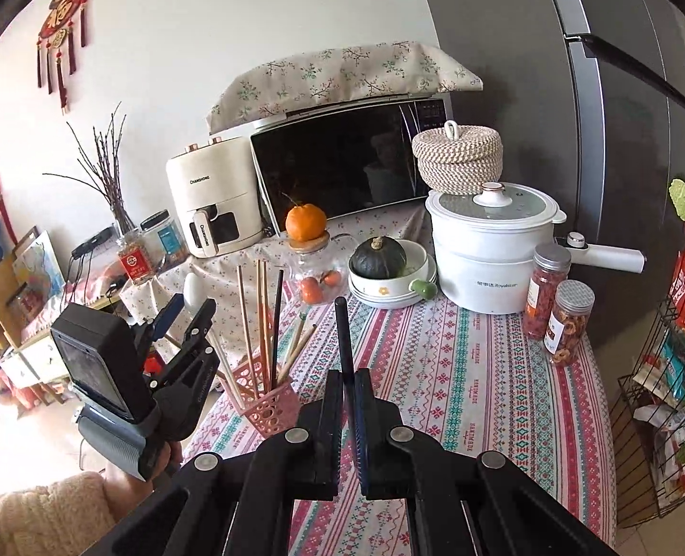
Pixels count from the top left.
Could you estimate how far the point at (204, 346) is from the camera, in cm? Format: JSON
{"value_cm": 21.5}
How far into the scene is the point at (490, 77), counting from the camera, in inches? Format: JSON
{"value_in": 21.9}
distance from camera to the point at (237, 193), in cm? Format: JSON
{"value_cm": 67.7}
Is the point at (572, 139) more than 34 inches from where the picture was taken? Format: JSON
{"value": false}
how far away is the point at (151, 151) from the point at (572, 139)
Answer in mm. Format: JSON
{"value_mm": 1155}
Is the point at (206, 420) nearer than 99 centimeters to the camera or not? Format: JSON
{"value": true}
